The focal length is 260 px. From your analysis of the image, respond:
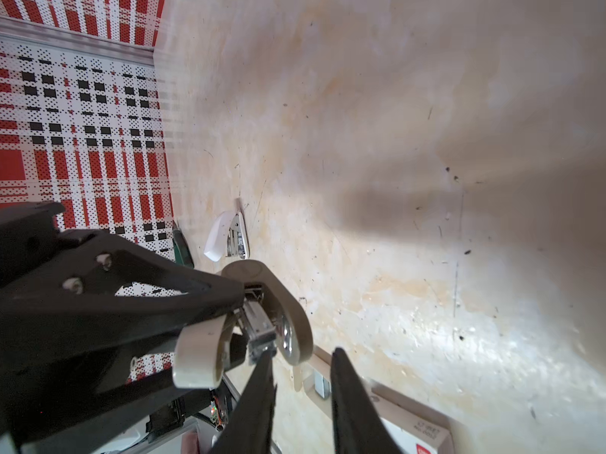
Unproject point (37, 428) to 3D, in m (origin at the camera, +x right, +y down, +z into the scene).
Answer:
(-0.094, 0.067, 0.090)

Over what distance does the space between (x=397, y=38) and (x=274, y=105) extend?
12.6 cm

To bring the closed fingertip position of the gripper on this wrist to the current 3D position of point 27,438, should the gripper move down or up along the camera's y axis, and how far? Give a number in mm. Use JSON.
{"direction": "down", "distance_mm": 19}

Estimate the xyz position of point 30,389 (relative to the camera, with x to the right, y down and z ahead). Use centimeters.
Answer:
(-9.8, 5.5, 9.1)

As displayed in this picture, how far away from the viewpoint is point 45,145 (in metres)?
0.616

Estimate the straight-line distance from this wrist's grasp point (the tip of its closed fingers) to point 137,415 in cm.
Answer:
6.8

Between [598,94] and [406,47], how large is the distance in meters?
0.078

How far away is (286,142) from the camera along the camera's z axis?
22.6 cm

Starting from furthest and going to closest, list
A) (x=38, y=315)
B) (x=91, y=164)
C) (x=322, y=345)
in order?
1. (x=91, y=164)
2. (x=322, y=345)
3. (x=38, y=315)

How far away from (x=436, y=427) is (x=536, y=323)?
7.9 centimetres

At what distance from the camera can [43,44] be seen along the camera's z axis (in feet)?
2.006

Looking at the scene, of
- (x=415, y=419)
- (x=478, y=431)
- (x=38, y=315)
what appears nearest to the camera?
(x=38, y=315)

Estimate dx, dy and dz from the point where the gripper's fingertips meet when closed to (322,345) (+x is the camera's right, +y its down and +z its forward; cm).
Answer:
(1.9, 4.7, 12.5)

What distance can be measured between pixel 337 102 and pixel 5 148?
0.826 metres

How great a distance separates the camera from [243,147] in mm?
298

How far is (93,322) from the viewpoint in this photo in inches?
3.39

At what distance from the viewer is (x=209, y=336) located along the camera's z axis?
0.332ft

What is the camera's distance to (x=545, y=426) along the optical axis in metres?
0.105

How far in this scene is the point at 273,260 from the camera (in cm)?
27.4

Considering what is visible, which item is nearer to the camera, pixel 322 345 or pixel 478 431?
pixel 478 431

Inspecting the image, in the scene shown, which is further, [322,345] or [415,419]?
[322,345]

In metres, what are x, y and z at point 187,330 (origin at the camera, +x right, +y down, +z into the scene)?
(-0.046, 0.039, 0.102)

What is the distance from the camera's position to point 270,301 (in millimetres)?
126

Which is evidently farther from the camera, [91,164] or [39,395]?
[91,164]

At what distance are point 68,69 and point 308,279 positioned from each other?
33.59 inches

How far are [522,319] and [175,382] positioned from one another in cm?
14.0

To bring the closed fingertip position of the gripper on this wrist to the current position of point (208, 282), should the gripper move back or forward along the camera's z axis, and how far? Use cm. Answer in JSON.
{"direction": "forward", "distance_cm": 2.5}
